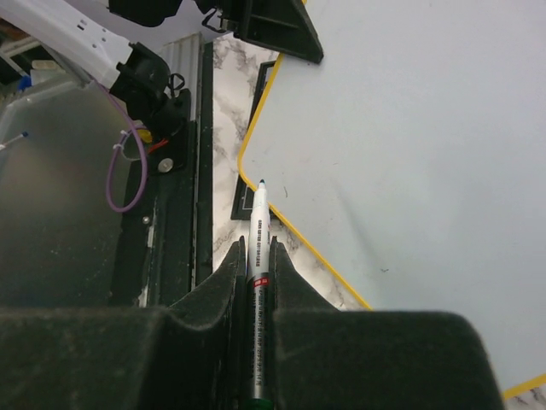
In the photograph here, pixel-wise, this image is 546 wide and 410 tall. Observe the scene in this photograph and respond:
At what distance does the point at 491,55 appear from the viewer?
0.211 metres

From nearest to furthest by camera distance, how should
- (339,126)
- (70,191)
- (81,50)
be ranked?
(339,126), (81,50), (70,191)

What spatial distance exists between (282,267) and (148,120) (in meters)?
0.513

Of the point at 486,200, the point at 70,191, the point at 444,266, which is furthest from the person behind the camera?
the point at 70,191

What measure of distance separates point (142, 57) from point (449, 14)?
43.4 centimetres

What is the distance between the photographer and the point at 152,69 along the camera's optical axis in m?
0.502

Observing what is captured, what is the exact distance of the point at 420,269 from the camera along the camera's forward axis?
291 millimetres

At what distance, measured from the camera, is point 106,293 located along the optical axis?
47.7 cm

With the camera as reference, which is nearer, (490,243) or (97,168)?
(490,243)

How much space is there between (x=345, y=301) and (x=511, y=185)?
0.210 m

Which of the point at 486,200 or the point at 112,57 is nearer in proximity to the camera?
the point at 486,200

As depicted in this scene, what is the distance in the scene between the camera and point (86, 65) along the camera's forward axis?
0.468m

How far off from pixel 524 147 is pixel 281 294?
215 mm

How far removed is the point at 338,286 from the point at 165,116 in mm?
395

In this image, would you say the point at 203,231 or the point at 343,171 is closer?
the point at 343,171

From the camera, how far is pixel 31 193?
2.119 feet

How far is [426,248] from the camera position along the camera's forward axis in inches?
11.13

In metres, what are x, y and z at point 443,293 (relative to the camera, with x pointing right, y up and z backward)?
(0.143, -0.073, -0.283)

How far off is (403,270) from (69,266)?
49.4 cm

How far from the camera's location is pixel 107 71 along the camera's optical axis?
0.471 metres

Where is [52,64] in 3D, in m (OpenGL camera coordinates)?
(-1.334, 0.851, -1.980)

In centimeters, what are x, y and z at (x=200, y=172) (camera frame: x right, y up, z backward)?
(-12.3, 5.5, -54.9)

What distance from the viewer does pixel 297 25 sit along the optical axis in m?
0.294
